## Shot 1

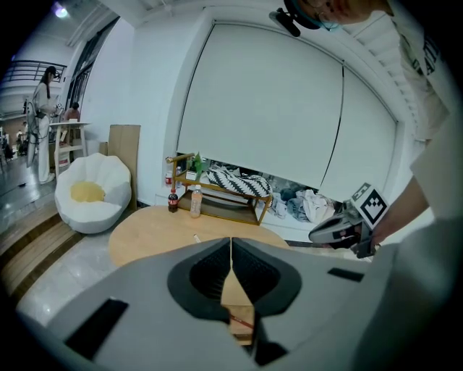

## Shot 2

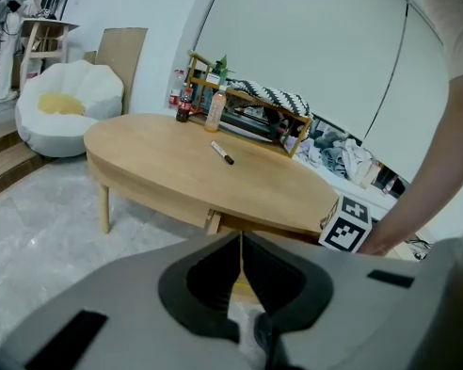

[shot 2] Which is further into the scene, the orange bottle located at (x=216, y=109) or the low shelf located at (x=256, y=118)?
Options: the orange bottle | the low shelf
the low shelf
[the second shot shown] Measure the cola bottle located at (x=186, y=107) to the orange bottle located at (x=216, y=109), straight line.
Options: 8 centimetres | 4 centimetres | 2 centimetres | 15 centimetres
15 centimetres
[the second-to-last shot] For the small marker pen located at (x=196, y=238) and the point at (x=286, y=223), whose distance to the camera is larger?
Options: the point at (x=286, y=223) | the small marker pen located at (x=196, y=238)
the point at (x=286, y=223)
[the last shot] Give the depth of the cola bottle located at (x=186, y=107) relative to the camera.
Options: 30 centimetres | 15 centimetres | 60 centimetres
60 centimetres
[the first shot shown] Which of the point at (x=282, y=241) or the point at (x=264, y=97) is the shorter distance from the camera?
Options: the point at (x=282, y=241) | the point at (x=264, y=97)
the point at (x=282, y=241)
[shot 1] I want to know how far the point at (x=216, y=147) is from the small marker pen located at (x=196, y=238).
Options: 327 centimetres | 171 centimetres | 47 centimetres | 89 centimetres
89 centimetres
